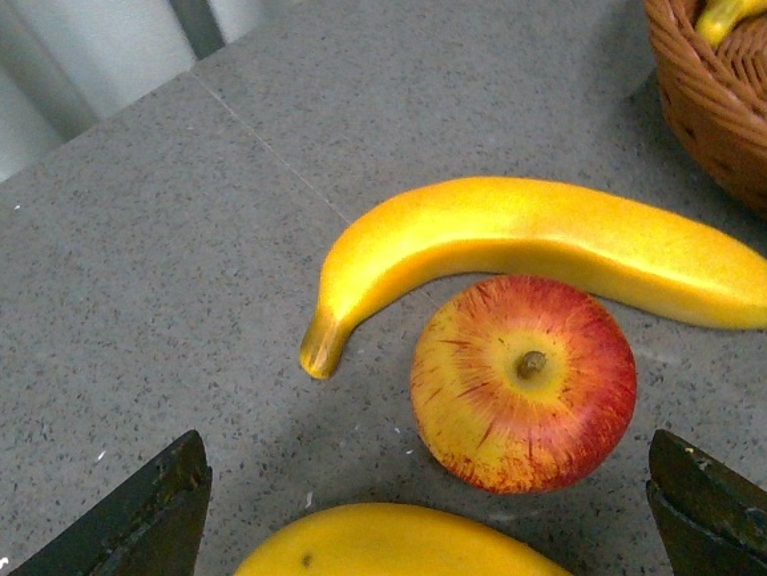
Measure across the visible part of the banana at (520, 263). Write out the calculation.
Physical size ≈ 16.1 cm
Endpoints: (319, 286), (733, 239)
Size in the image = √((733 − 319)² + (286 − 239)²) = 417 px
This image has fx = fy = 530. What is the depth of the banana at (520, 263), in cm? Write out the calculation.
Depth = focal length × physical size / size in the image = 530 × 16.1 / 417 = 20.5 cm
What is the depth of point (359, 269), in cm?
22.2
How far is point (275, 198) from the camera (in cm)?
28.3
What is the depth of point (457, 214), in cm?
21.8
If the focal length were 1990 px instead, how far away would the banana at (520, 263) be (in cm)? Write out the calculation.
Depth = focal length × physical size / size in the image = 1990 × 16.1 / 417 = 76.8 cm
